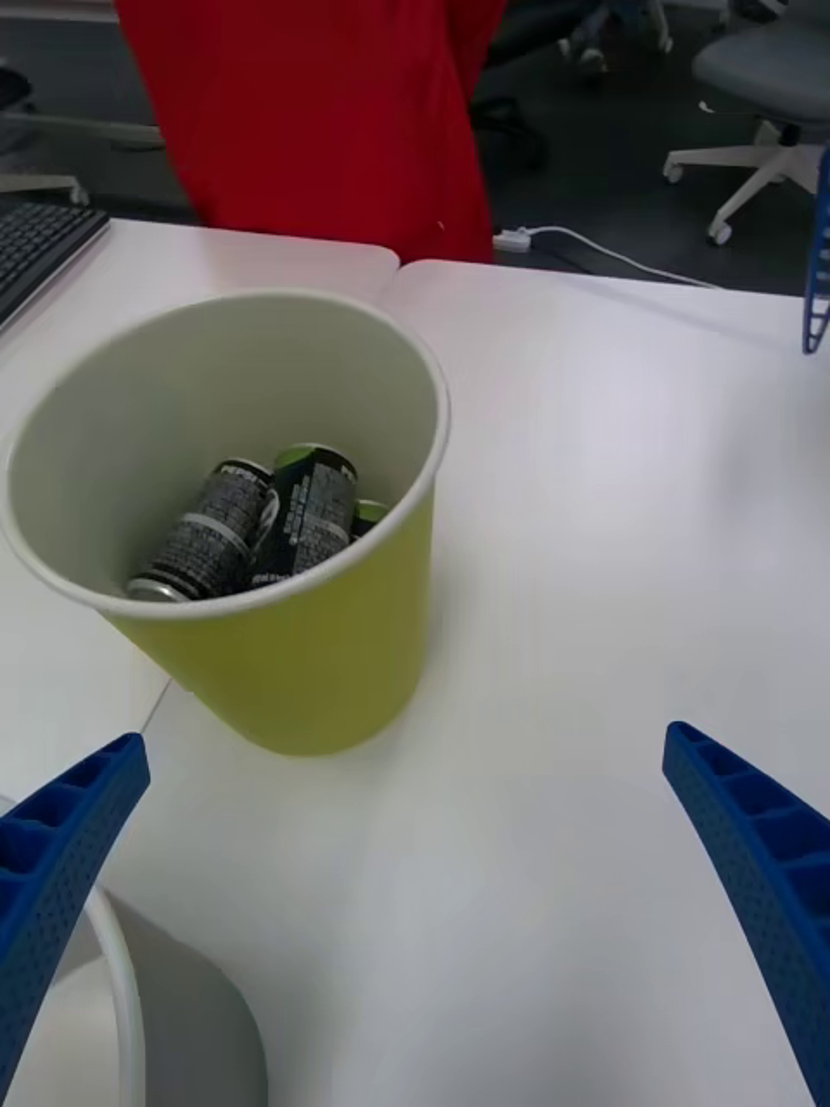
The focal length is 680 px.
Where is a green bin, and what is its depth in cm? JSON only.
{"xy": [301, 666], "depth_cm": 31.9}
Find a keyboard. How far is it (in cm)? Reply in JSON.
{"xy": [37, 244], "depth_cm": 85.6}
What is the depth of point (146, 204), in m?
2.693
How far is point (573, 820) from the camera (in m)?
0.414
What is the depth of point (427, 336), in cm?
69.8
